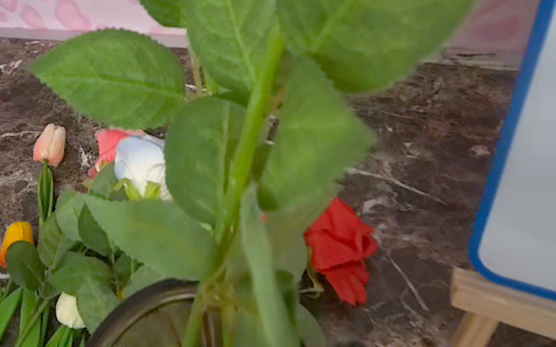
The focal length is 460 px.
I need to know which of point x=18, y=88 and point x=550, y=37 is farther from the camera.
point x=18, y=88
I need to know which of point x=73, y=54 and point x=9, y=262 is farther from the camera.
point x=9, y=262
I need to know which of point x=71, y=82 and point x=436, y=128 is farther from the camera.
point x=436, y=128
